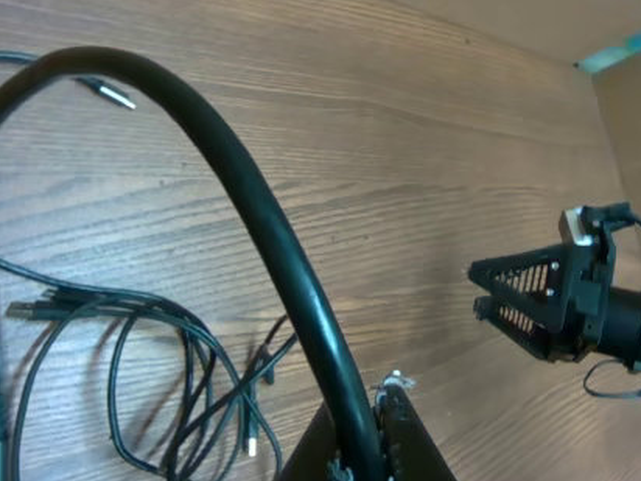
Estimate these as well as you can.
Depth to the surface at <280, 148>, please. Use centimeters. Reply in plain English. From where the picture was taken, the surface at <280, 148> is about 49.9cm away.
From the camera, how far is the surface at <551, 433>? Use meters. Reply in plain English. From the lens, the surface at <551, 433> is about 0.638m away.
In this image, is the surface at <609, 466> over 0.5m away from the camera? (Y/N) Y
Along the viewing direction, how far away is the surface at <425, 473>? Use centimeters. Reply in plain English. The surface at <425, 473> sits 6.1cm from the camera.
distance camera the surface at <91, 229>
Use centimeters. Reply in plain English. In this image, the depth of the surface at <91, 229> is roughly 38.8cm.
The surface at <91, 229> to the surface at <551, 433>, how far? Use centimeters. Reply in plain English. A string stretched from the surface at <91, 229> to the surface at <551, 433> would measure 59.3cm.
